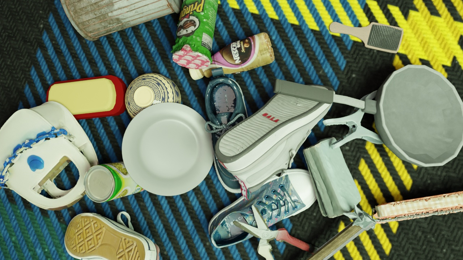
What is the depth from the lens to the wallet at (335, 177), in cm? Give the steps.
Edge pixels: (319, 141), (343, 214)
Actual size across the view ≈ 13.6 cm
Size in pixels = sqrt((343 - 319)^2 + (214 - 141)^2) = 77 px
Focal length ≈ 330 px
Distance = focal length * actual size / size in pixels = 330 * 13.6 / 77 = 58.3 cm
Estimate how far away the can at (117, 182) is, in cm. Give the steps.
Edge pixels: (86, 194), (134, 181)
Actual size across the view ≈ 9.4 cm
Size in pixels = sqrt((134 - 86)^2 + (194 - 181)^2) = 50 px
Distance = focal length * actual size / size in pixels = 330 * 9.4 / 50 = 62.0 cm
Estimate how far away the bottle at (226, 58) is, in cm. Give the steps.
Edge pixels: (189, 72), (271, 45)
Actual size across the view ≈ 16.8 cm
Size in pixels = sqrt((271 - 189)^2 + (72 - 45)^2) = 86 px
Distance = focal length * actual size / size in pixels = 330 * 16.8 / 86 = 64.5 cm
